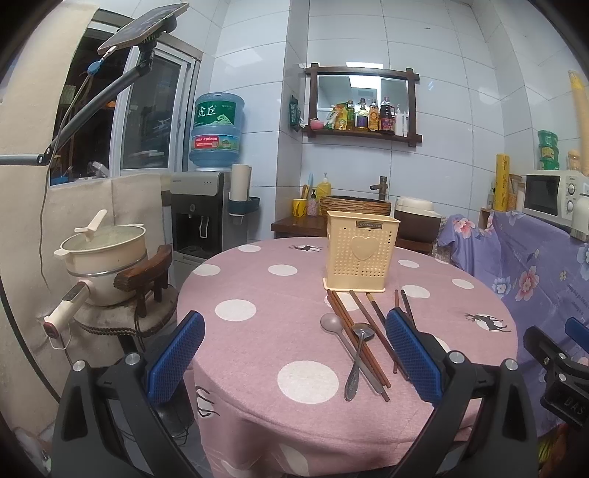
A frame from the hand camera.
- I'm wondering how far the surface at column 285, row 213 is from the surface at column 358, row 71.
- 108.6 centimeters
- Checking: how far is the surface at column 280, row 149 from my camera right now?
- 111.3 centimeters
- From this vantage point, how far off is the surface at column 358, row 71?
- 111.6 centimeters
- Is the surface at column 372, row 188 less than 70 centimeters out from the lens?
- no
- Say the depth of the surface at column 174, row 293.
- 60.9 centimeters
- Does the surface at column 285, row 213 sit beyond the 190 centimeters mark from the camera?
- no
